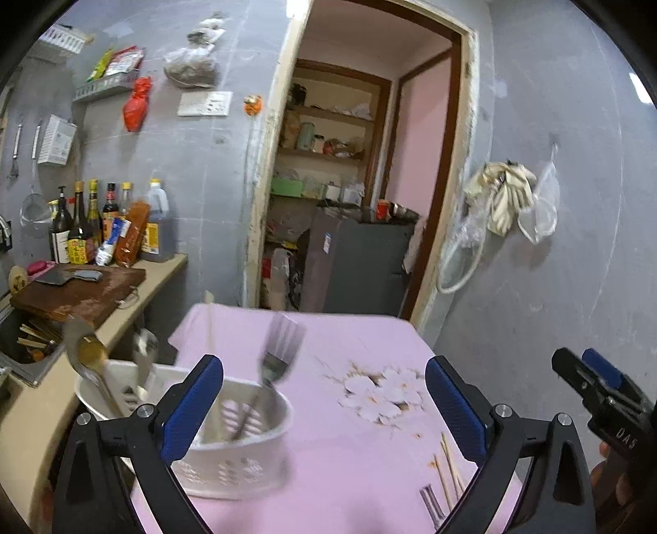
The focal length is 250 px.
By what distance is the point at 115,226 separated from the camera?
575mm

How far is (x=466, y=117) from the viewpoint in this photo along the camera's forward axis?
28.38 inches

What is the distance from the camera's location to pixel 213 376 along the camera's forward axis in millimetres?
97

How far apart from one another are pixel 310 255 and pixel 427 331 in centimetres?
87.7

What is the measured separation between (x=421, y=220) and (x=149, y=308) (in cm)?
134.5

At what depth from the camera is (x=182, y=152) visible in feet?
2.027

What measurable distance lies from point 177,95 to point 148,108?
0.367 ft

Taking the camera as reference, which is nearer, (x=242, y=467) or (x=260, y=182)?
(x=242, y=467)

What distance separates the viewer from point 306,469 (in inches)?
9.14

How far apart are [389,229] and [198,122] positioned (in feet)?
3.301

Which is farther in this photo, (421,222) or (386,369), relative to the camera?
(421,222)

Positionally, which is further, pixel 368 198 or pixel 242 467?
pixel 368 198

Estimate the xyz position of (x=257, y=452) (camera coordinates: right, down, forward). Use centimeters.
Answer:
(-4.9, 12.2, 15.2)

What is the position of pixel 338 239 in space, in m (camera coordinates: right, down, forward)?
(0.068, -0.225, 1.202)

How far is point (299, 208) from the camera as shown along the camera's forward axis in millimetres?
2004

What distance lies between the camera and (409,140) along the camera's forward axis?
1471 mm

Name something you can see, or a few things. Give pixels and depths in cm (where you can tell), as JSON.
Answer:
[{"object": "metal handle", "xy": [431, 499]}, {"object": "sink", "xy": [24, 341]}, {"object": "counter", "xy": [160, 267], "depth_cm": 62.5}, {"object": "pink-clothed table", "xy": [349, 337], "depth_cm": 50.1}, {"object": "cleaver", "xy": [88, 275]}, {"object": "spoon", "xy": [88, 361]}]

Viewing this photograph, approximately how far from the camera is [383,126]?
173.9 centimetres
